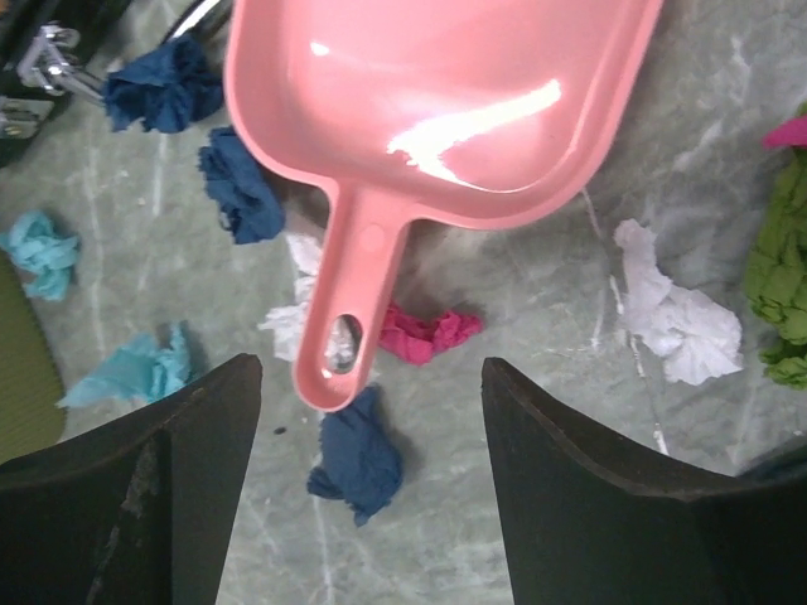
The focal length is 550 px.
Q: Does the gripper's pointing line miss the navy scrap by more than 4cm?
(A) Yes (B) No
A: (A) Yes
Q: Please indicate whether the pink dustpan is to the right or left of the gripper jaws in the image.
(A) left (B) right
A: (B) right
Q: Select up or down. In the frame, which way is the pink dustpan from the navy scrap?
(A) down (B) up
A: (B) up
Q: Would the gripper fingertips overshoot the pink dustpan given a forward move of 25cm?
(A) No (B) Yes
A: (B) Yes
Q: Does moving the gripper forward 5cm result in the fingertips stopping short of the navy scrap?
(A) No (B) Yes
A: (A) No
